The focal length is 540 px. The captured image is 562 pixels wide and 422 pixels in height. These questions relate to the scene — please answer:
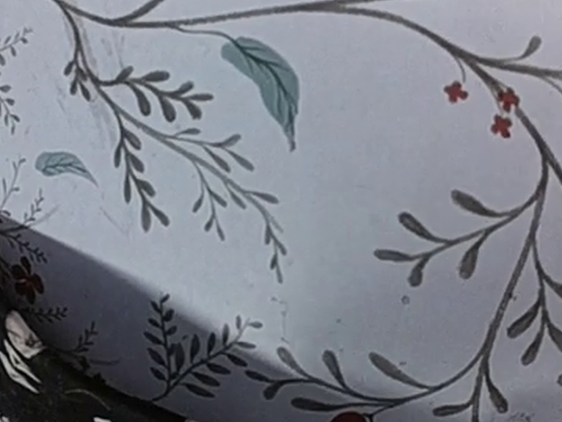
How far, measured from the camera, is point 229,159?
116 millimetres

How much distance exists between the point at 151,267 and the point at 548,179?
9.1cm

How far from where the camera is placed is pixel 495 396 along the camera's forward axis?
9.7cm

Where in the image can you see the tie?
[36,389]

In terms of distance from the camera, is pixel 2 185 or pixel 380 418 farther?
pixel 2 185

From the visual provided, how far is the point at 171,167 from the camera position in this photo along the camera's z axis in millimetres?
122

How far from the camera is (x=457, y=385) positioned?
0.100 metres

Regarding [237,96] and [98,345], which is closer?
[237,96]

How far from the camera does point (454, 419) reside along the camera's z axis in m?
0.101

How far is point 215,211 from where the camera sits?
11.8 cm

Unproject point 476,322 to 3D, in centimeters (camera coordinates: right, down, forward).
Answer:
(3.8, 2.2, 9.7)

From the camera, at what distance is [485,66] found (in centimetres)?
9.2

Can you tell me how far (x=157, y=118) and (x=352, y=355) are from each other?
6.9cm

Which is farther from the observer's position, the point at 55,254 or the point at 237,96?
the point at 55,254

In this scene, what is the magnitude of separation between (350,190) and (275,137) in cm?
2.0

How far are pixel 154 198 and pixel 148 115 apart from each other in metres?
0.020

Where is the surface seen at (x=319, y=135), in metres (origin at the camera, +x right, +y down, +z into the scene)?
(0.008, -0.015, 0.107)

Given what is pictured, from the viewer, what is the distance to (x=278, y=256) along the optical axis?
11.3 cm
